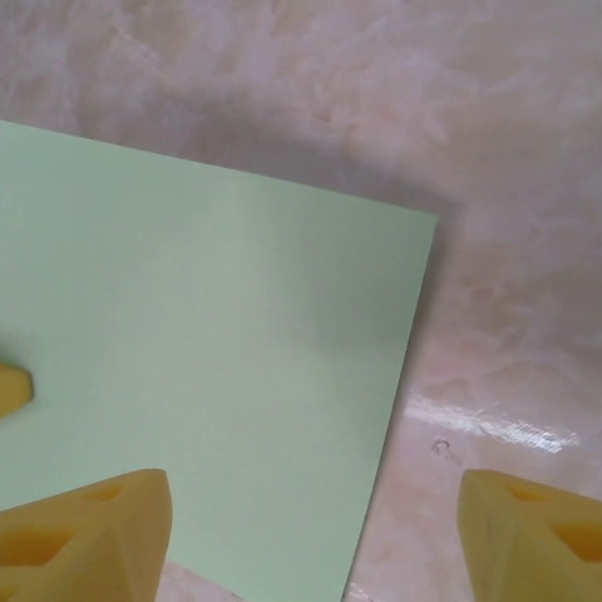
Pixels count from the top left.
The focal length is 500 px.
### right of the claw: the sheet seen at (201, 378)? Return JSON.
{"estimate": false}

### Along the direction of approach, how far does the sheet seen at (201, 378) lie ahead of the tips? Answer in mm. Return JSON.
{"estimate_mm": 102}

